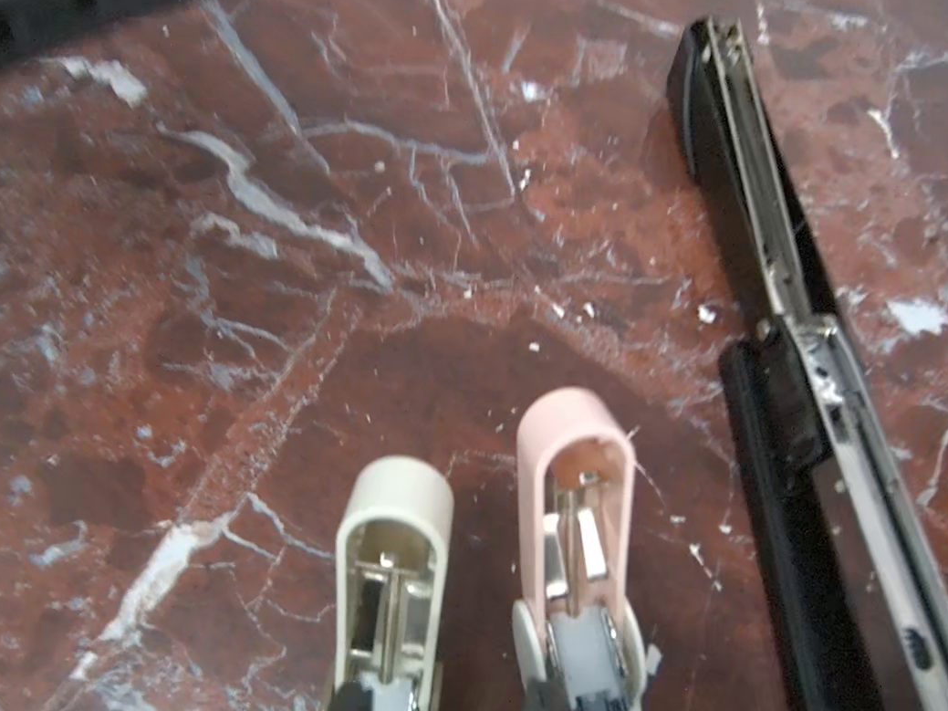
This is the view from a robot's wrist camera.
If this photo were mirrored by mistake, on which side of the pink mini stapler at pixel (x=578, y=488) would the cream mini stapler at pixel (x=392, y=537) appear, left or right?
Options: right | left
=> right
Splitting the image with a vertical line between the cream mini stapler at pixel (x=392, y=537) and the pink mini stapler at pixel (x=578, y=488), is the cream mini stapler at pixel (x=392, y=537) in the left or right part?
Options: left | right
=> left
